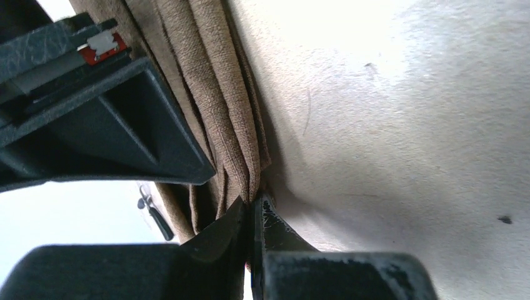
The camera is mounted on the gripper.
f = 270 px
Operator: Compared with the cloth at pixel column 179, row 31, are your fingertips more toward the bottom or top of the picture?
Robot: bottom
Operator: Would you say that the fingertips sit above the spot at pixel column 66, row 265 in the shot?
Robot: yes
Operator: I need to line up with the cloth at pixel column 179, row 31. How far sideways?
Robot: left: 3.5 centimetres
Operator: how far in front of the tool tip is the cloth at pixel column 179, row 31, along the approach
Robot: 4.7 centimetres
